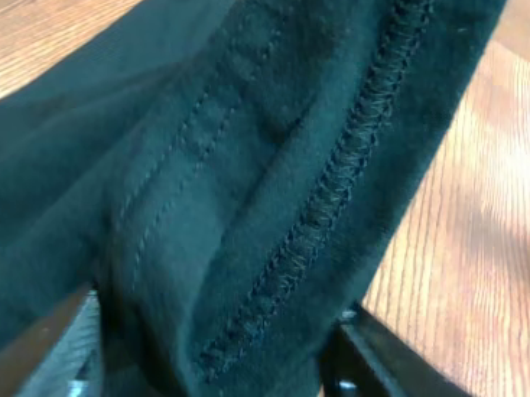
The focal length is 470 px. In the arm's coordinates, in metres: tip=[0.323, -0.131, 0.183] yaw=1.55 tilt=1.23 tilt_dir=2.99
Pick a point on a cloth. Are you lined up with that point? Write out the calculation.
Cloth: pixel (194, 172)
Spot straight below the gripper: (212, 304)
Error right in the image ≈ -0.011 m
Error up in the image ≈ 0.017 m
Image right, in the arm's axes = (cos(yaw), sin(yaw)) = (cos(1.55), sin(1.55)) = (0.021, 1.000)
Image up, in the arm's axes = (-sin(yaw), cos(yaw)) = (-1.000, 0.021)
Move = error right × image right + error up × image up = -0.011 × (0.021, 1.000) + 0.017 × (-1.000, 0.021) = (-0.017, -0.011) m
Goal = tip + move = (0.323, -0.131) + (-0.017, -0.011) = (0.306, -0.142) m
Distance to move = √((-0.017)² + (-0.011)²) = 0.02025 m
Lined up (within 0.02 m)? 0.02025 ≥ 0.02, so no
